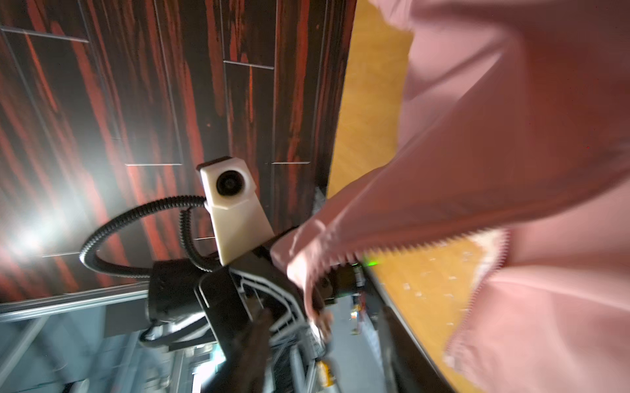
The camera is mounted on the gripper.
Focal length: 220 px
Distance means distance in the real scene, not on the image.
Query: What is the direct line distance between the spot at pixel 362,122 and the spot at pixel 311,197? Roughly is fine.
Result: about 34 cm
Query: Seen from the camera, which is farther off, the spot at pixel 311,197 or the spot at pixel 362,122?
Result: the spot at pixel 311,197
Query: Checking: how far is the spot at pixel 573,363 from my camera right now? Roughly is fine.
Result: about 18 cm
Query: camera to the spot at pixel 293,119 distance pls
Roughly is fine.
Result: about 60 cm
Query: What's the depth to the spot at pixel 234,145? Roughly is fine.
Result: about 58 cm
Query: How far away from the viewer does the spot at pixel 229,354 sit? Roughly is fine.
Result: about 7 cm
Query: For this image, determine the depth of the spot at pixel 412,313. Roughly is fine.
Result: about 35 cm
